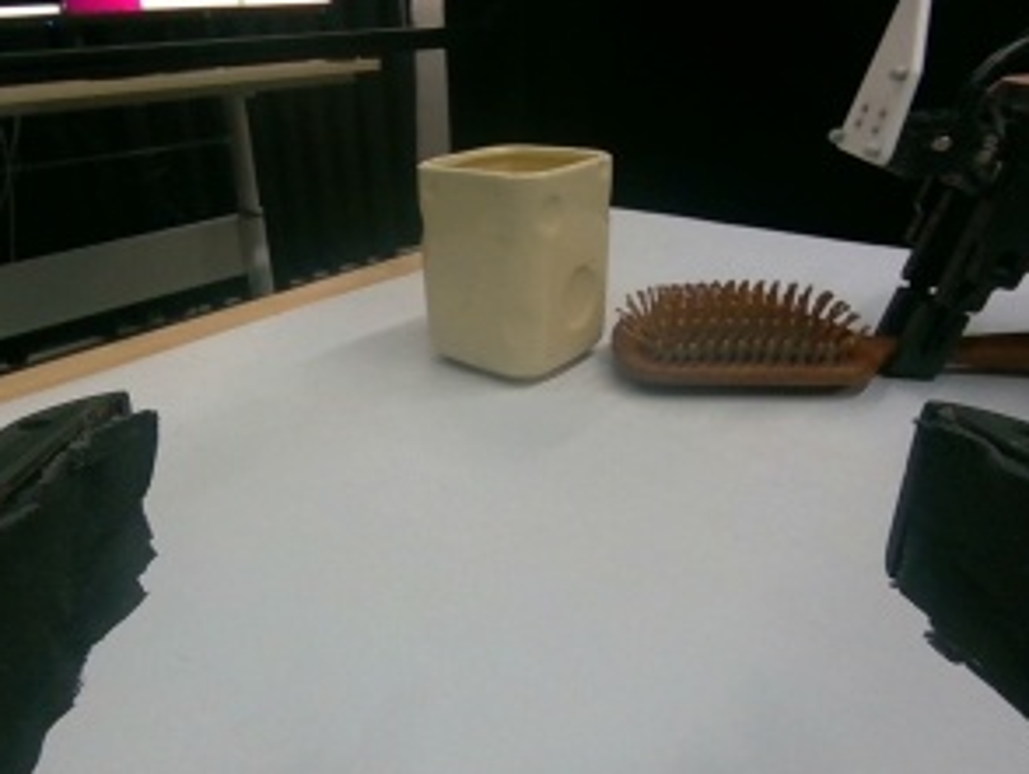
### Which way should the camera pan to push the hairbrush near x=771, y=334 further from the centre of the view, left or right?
left

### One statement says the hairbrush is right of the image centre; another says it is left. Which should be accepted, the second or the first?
the first

